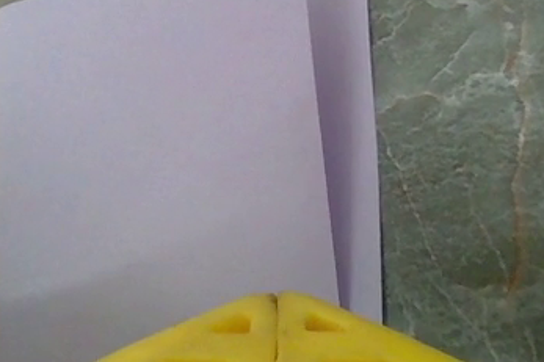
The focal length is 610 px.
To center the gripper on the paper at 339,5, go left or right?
right

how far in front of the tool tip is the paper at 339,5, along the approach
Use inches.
1.9

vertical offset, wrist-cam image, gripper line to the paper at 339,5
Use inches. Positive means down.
-1.4

